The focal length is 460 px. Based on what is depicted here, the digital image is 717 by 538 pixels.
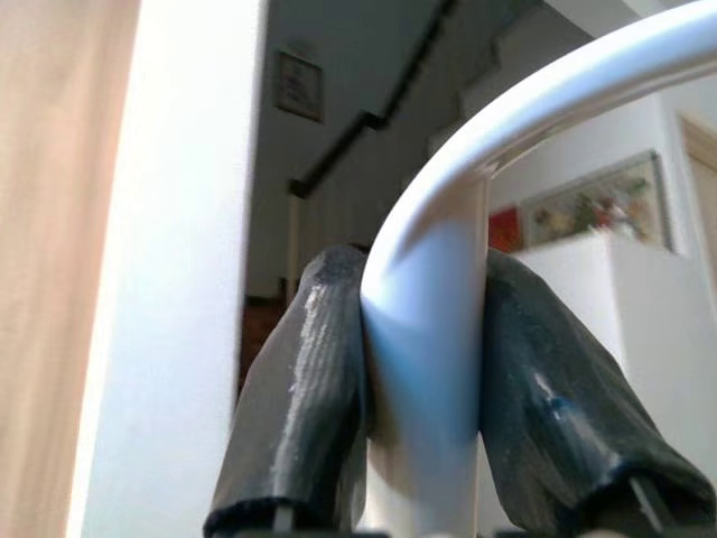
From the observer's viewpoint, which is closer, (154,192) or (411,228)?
(411,228)

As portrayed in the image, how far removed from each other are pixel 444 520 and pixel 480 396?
2.4 centimetres

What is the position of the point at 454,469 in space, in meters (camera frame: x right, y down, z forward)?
(0.016, 0.035, 0.076)

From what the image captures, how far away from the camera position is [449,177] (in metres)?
0.062

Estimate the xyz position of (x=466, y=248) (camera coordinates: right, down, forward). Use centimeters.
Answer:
(1.6, -0.2, 6.7)

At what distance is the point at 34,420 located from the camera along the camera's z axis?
0.637 meters

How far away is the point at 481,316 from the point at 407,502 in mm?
35

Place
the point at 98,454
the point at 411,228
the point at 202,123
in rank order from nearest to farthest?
the point at 411,228
the point at 98,454
the point at 202,123

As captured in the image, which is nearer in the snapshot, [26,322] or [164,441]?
[164,441]

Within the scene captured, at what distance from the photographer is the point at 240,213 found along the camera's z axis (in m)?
0.548

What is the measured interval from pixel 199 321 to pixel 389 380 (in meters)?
0.468

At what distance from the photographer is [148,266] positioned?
485 mm

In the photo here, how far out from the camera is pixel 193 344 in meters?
0.492

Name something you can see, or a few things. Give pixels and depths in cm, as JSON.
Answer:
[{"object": "white handle", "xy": [431, 325], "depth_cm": 6.9}]

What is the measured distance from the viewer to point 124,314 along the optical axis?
1.520 ft

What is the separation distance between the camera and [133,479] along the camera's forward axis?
0.442 metres

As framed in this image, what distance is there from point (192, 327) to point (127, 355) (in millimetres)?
69

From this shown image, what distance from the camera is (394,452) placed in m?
0.076
